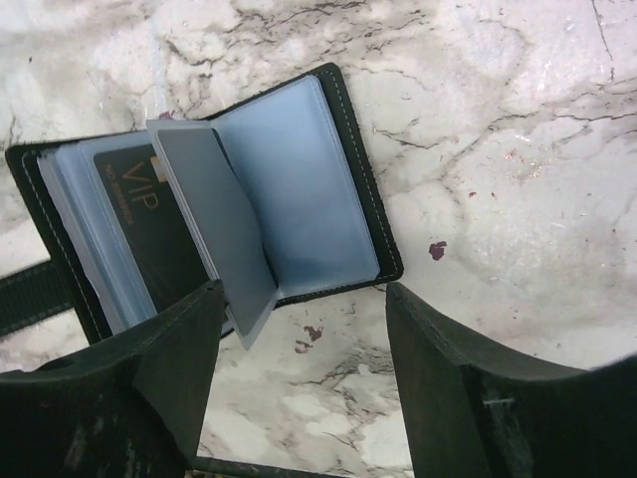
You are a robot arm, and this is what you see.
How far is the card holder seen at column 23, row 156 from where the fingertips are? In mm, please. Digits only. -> 112
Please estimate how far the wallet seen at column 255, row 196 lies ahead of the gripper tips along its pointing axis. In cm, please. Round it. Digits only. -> 6
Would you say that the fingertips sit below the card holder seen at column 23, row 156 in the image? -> yes
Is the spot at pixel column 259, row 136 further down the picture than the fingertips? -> no
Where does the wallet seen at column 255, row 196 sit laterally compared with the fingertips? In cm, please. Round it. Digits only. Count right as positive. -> -3
